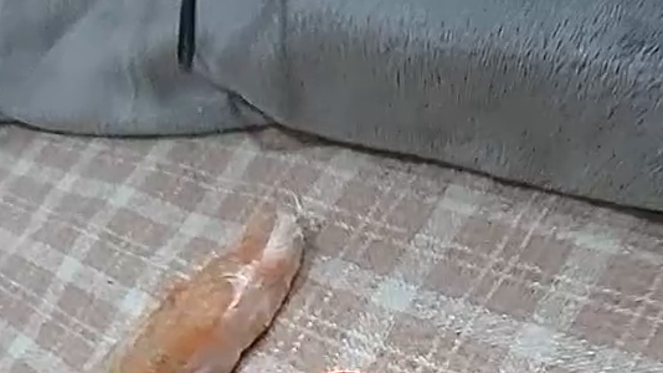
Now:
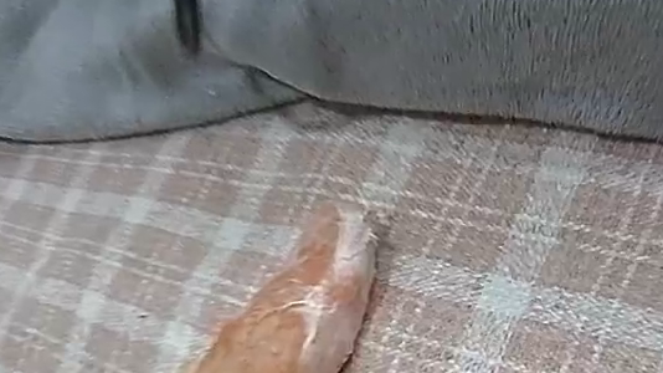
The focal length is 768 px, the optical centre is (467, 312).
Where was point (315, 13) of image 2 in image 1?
[285, 51]
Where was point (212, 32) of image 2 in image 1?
[205, 57]
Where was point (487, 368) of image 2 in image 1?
[370, 348]
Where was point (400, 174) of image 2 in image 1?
[333, 193]
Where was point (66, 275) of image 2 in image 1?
[52, 241]
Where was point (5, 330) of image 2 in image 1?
out of view
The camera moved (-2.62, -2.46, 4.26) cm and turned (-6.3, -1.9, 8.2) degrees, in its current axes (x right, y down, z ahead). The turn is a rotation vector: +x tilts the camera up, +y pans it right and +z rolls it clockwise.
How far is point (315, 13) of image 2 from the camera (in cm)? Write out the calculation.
Match in image 1: (285, 51)
Lens distortion: too large to triangulate
Estimated depth ~ 18.8 cm
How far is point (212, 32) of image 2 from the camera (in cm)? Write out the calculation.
Match in image 1: (205, 57)
Lens distortion: too large to triangulate
Estimated depth ~ 21.4 cm
